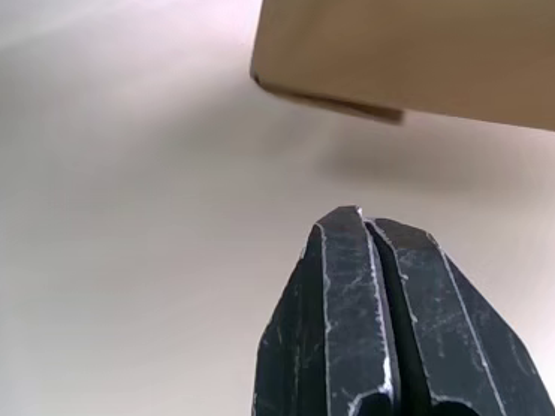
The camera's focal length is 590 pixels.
the spot at [446, 306] depth (from camera) = 2.7 inches
point-to-point distance the spot at [383, 102]–the spot at [479, 334] = 5.8 inches
front-most of the spot at [479, 334], the spot at [287, 38] = The spot at [479, 334]
the spot at [383, 102] camera range = 8.0 inches
range to the spot at [454, 280] = 2.9 inches
